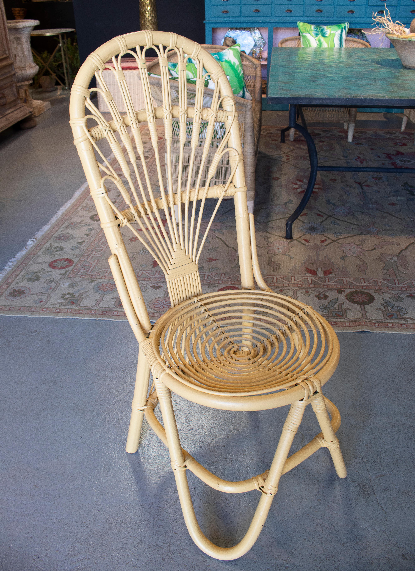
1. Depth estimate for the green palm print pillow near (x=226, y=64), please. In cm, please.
About 363.3 cm.
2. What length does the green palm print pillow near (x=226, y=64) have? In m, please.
That's around 0.506 m.
